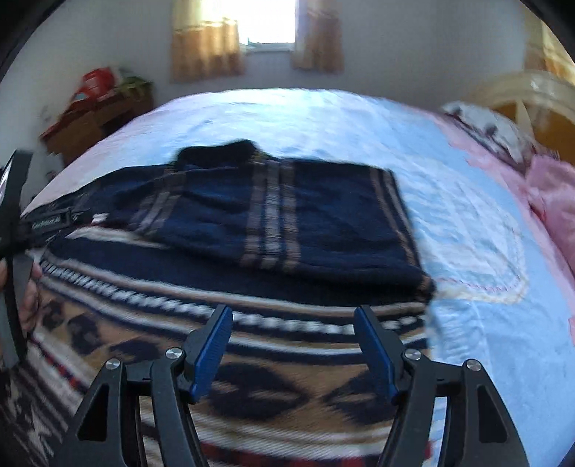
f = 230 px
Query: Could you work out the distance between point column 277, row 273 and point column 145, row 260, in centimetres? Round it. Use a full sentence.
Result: Going straight from point column 277, row 273 to point column 145, row 260 covers 13 centimetres.
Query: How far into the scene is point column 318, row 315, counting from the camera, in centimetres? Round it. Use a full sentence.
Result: From the lens, point column 318, row 315 is about 15 centimetres away.
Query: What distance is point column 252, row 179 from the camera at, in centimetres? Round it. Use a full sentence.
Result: Point column 252, row 179 sits 26 centimetres from the camera.
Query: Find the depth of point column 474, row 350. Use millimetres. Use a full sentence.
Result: The estimated depth of point column 474, row 350 from the camera is 111 millimetres.
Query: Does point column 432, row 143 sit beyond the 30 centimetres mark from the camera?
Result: yes
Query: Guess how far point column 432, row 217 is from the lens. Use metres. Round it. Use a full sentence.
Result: Relative to the camera, point column 432, row 217 sits at a depth of 0.23 metres.
